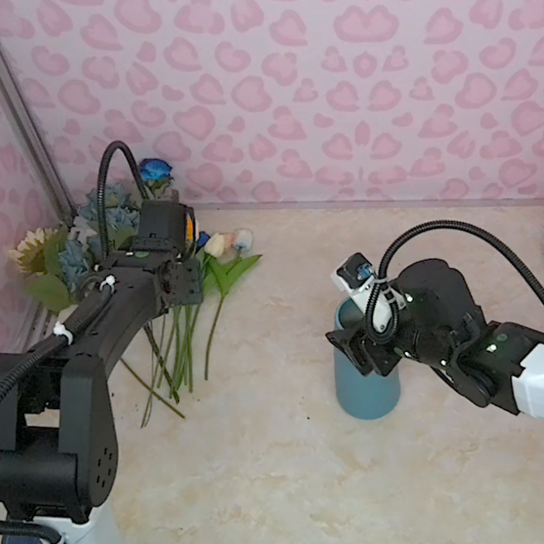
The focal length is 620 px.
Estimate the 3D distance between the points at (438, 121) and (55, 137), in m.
0.70
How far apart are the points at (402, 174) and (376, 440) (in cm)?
52.5
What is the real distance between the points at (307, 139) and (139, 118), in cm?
30.2
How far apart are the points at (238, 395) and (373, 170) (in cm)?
50.6
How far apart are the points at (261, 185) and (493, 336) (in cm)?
69.9
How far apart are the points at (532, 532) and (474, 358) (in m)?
0.38
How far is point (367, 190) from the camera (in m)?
1.24
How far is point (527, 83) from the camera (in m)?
1.06
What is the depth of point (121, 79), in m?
1.04
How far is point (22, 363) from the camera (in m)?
0.50
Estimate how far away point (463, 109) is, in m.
1.10
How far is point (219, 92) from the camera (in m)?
1.07
